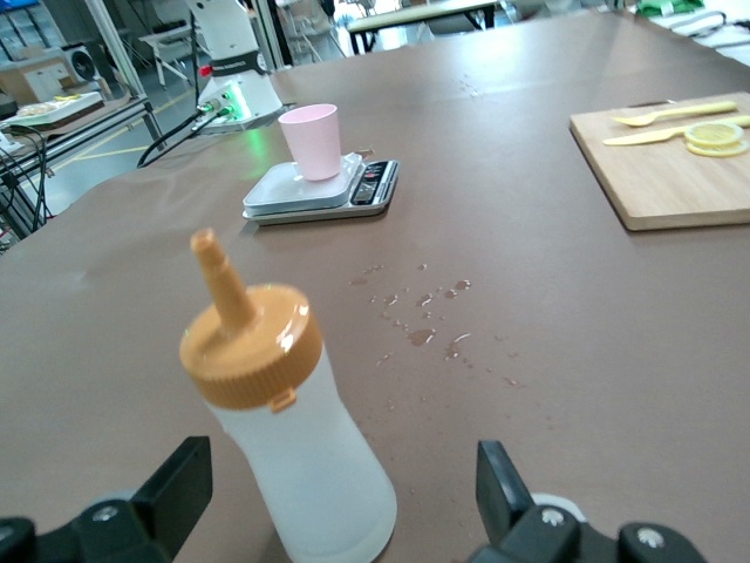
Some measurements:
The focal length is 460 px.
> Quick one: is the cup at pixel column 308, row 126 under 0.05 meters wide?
Nope
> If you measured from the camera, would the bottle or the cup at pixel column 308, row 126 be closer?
The bottle
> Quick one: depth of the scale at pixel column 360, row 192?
0.597 meters
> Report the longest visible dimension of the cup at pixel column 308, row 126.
0.103 meters
